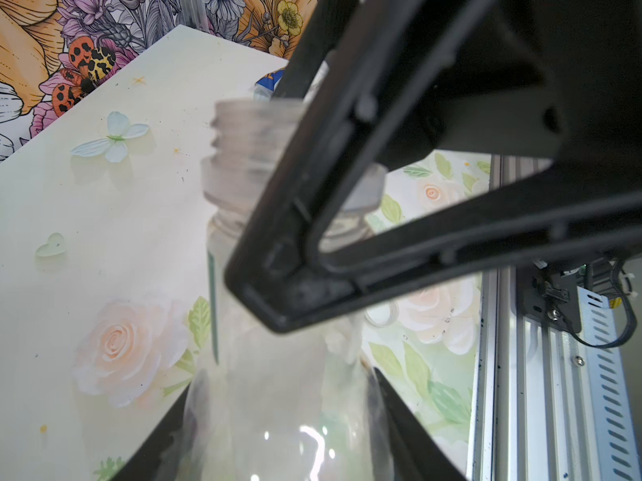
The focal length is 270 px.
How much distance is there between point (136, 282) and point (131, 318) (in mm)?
42

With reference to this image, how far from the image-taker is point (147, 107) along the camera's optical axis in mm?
448

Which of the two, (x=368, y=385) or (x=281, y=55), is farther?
(x=281, y=55)

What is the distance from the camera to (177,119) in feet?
1.466

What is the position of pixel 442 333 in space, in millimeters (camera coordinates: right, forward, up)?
(144, 349, -105)

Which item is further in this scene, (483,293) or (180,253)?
(483,293)

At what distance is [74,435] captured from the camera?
24.1 centimetres

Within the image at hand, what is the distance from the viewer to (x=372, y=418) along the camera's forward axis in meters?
0.082

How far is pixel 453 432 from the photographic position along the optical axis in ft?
0.995

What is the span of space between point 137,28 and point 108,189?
0.366 metres

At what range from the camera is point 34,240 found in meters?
0.315

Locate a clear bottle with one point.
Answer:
[273, 374]

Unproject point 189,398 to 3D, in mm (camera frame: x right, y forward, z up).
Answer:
(-38, 76, -43)

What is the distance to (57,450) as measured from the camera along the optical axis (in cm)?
23.4

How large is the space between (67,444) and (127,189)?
0.949 ft

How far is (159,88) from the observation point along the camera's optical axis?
0.475m

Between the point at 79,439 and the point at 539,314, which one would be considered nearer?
the point at 79,439

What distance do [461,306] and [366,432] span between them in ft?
1.086
